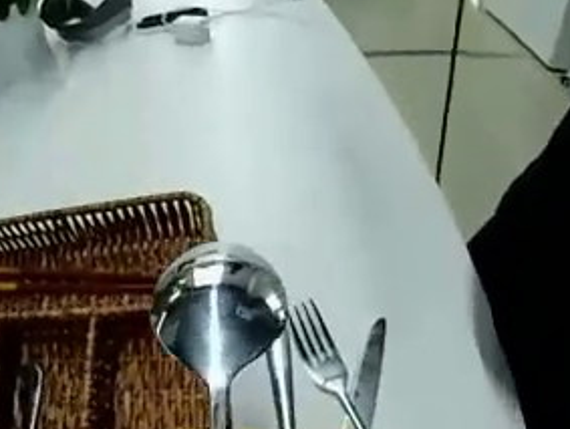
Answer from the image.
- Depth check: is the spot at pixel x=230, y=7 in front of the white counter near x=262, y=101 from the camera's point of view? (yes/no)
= no
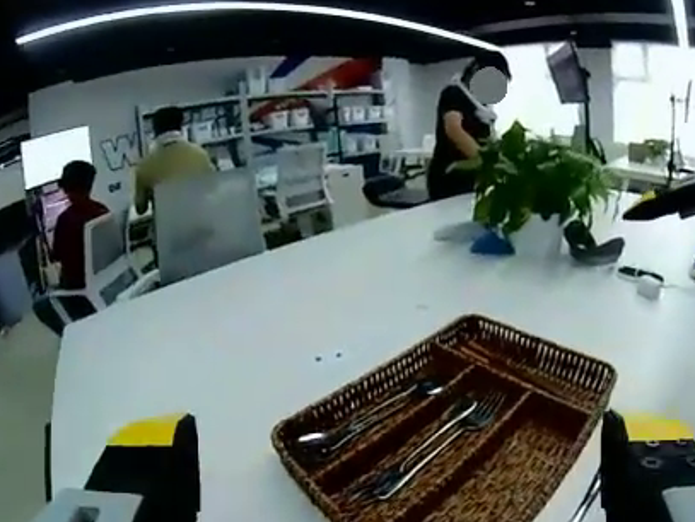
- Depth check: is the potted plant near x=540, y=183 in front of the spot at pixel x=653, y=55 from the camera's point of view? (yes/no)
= yes
